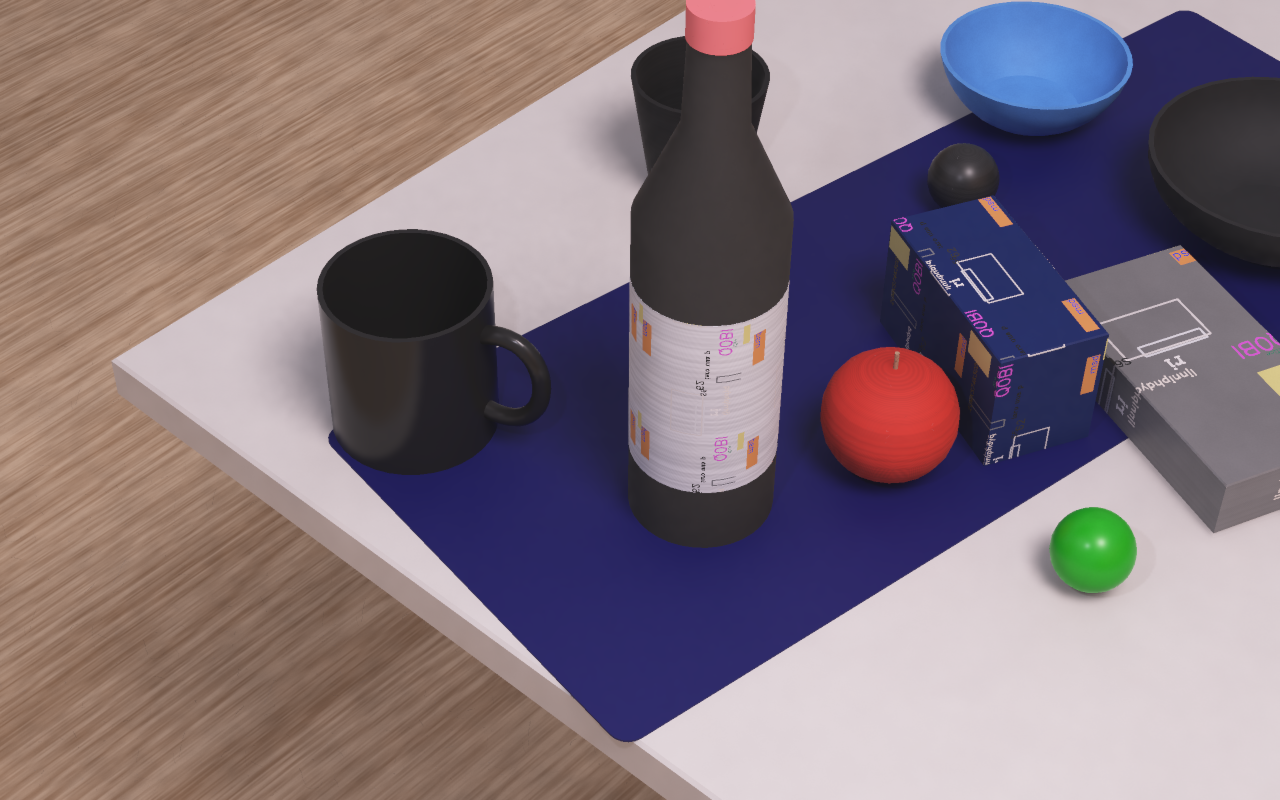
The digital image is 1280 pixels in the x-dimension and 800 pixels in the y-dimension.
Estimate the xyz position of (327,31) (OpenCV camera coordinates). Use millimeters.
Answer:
(-389, -459, 2724)

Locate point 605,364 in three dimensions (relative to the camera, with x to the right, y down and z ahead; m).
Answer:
(-0.019, -0.020, 1.216)

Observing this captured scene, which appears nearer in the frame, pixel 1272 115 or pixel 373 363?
pixel 373 363

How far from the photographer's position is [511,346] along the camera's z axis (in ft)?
3.641

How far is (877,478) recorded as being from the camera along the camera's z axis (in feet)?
3.699

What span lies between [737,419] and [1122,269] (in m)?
0.292

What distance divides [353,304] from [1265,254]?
1.687 feet

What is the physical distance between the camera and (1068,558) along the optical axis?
3.524ft

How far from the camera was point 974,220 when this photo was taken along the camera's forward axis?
119.3 cm

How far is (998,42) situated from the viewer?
1.416 m

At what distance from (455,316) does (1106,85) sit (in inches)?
18.45

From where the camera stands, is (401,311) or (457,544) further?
(401,311)

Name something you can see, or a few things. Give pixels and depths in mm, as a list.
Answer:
- ball [962,175]: 1287 mm

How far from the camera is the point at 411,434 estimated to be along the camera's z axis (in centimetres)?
113.1

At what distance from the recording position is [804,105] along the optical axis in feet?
4.596

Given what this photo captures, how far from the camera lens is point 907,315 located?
3.954 feet

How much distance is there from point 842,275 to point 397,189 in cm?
27.8

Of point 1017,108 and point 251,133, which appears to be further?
point 251,133
